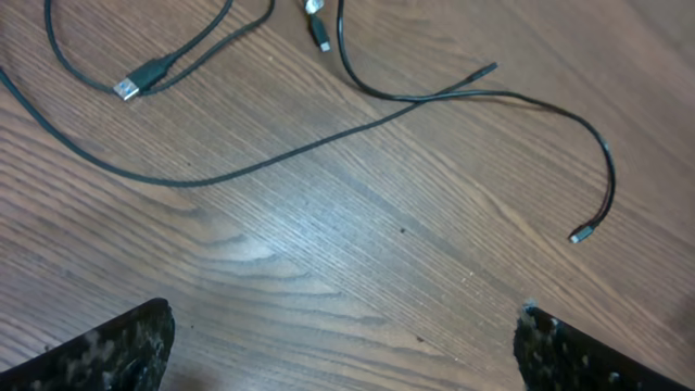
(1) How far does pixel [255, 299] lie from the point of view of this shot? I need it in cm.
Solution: roughly 27.5 centimetres
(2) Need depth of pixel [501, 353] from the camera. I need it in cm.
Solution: roughly 34.3 centimetres
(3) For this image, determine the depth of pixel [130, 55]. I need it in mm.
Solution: roughly 267 millimetres
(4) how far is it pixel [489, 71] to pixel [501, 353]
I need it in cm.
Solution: roughly 28.6 centimetres
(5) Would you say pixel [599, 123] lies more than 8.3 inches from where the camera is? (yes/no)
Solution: yes
